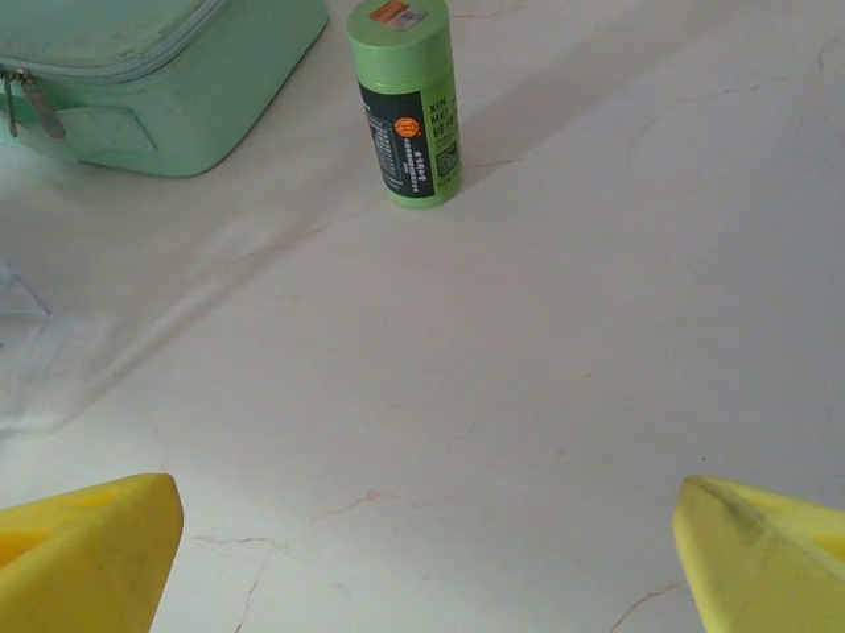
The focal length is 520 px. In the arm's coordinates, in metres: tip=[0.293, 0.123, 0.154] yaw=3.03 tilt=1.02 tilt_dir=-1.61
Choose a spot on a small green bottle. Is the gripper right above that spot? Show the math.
Small green bottle: pixel (404, 106)
Where the gripper would land: (463, 575)
Offset right in the image ≈ -0.020 m
Offset up in the image ≈ 0.204 m
Image right, in the arm's axes = (cos(yaw), sin(yaw)) = (cos(3.03), sin(3.03)) = (-0.994, 0.111)
Image up, in the arm's axes = (-sin(yaw), cos(yaw)) = (-0.111, -0.994)
Move = offset right · image right + offset up · image up = -0.020 · (-0.994, 0.111) + 0.204 · (-0.111, -0.994) = (-0.003, -0.205) m
New position = tip + move = (0.293, 0.123) + (-0.003, -0.205) = (0.290, -0.082) m
Length of the move = √((-0.003)² + (-0.205)²) = 0.205 m
Lined up (within 0.02 m)? 0.205 ≥ 0.02, so no
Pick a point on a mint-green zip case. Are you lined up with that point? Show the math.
Mint-green zip case: pixel (147, 78)
Where the gripper would land: (463, 575)
Offset right in the image ≈ -0.173 m
Offset up in the image ≈ 0.254 m
Image right, in the arm's axes = (cos(yaw), sin(yaw)) = (cos(3.03), sin(3.03)) = (-0.994, 0.111)
Image up, in the arm's axes = (-sin(yaw), cos(yaw)) = (-0.111, -0.994)
Move = offset right · image right + offset up · image up = -0.173 · (-0.994, 0.111) + 0.254 · (-0.111, -0.994) = (0.144, -0.272) m
New position = tip + move = (0.293, 0.123) + (0.144, -0.272) = (0.437, -0.149) m
Length of the move = √(0.144² + (-0.272)²) = 0.308 m
Lined up (within 0.02 m)? 0.308 ≥ 0.02, so no
